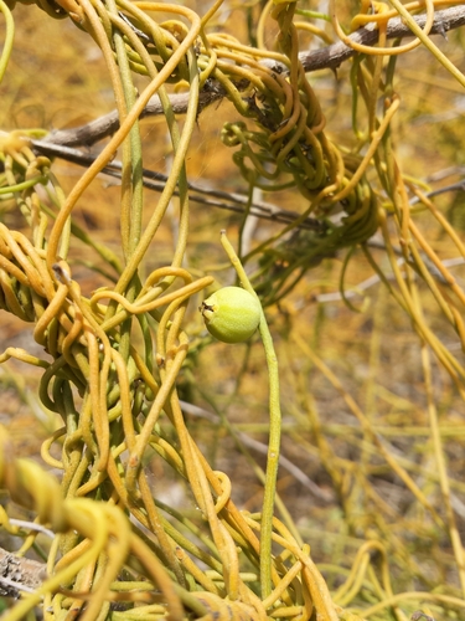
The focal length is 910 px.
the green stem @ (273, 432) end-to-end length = 41 millimetres
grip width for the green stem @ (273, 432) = 1 millimetre
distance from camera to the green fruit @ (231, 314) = 103 millimetres
